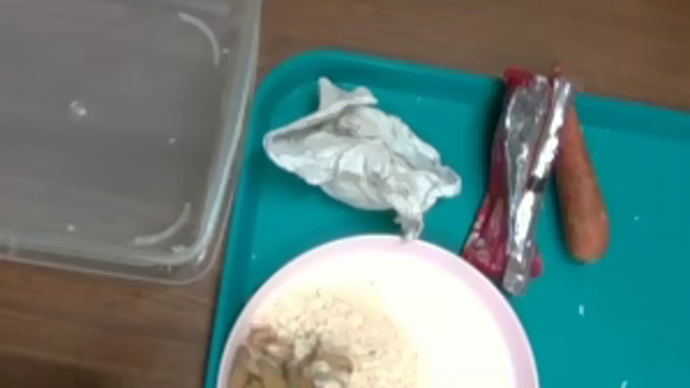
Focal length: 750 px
- depth at the point at <573, 250>: 0.47m.
- the point at <38, 26> → the point at <573, 250> length: 0.36m.
- the point at <598, 331> depth from viewpoint: 0.47m.
- the point at <453, 366> distance from lens: 0.45m.
- Euclidean distance the point at <61, 372> to the point at <169, 107>: 0.17m.
- the point at <437, 121>–the point at <453, 366> distance: 0.15m.
